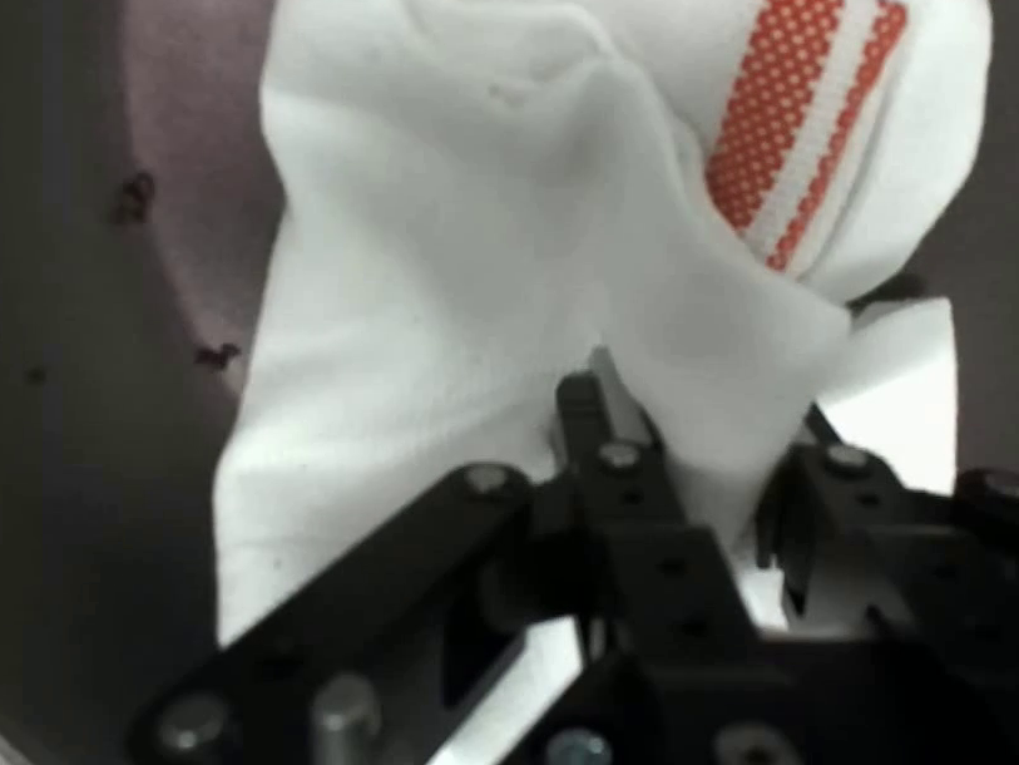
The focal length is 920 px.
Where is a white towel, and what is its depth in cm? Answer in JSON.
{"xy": [623, 104], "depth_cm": 13.9}
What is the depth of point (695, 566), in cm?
9.8
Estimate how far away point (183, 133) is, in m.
0.163
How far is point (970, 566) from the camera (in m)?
0.099
